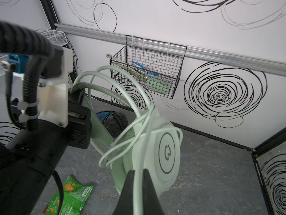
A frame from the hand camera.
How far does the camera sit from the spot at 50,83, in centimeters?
11.8

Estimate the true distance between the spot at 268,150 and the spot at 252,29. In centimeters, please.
58.8

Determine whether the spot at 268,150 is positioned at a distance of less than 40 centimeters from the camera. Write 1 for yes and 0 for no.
0

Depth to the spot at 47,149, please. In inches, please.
5.4

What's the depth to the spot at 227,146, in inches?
27.2

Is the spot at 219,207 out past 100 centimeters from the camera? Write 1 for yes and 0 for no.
0

